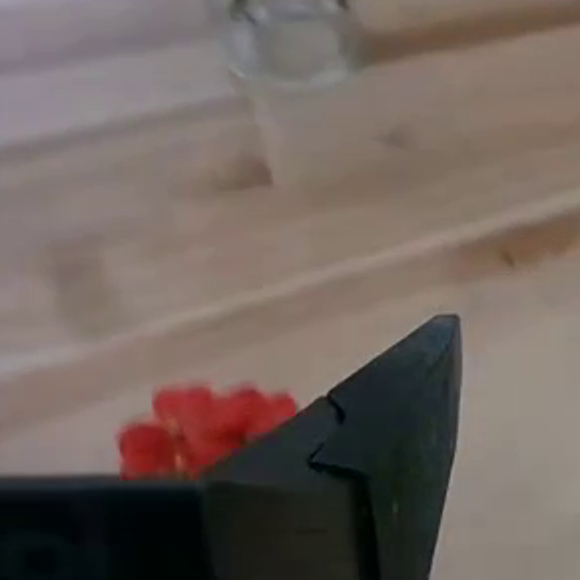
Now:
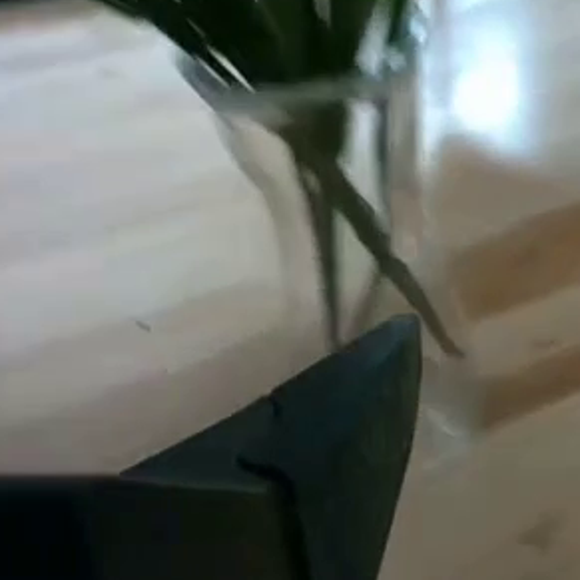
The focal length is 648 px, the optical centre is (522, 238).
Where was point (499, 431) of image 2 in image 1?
[373, 68]
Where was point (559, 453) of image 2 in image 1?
[420, 89]
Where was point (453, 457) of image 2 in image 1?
[333, 81]
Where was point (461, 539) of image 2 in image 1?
[333, 134]
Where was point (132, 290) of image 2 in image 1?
out of view
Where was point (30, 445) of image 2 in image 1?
out of view
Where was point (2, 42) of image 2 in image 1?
out of view
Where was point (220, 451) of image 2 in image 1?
on the gripper
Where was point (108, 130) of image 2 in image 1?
out of view
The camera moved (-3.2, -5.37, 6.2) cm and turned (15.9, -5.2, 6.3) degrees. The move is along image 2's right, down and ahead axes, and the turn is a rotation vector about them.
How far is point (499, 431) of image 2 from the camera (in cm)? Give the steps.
Match in image 1: (373, 68)
Lens distortion: small
Corrected for the turn = (373, 68) rotated by (-15.9, 5.2, -6.3) degrees = (430, 266)
Shift in y = 266 - 431 = -165 px
Pixels from centre = 266 - 238 = 28 px
Depth = (focal length × move down - pixels from centre × move ahead) / shift = (648 × (-5.37) - 28 × 6.2) / (-165) = (-3479.76 - 173.6) / (-165) = -3653.36 / (-165) = 22.1 cm
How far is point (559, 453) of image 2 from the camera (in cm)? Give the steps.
Match in image 1: (420, 89)
Lens distortion: small
Corrected for the turn = (420, 89) rotated by (-15.9, 5.2, -6.3) degrees = (476, 280)
Shift in y = 280 - 453 = -173 px
Pixels from centre = 280 - 238 = 42 px
Depth = (focal length × move down - pixels from centre × move ahead) / shift = (648 × (-5.37) - 42 × 6.2) / (-173) = (-3479.76 - 260.4) / (-173) = -3740.16 / (-173) = 21.6 cm
